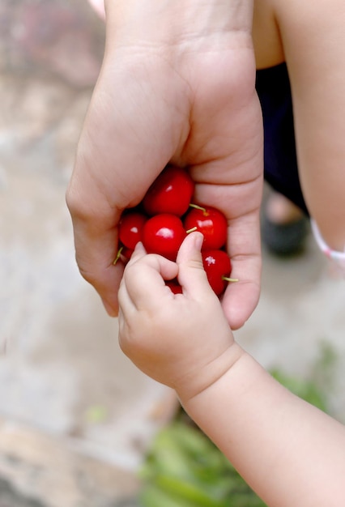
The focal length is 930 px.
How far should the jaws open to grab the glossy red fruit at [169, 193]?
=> ~2.1 cm
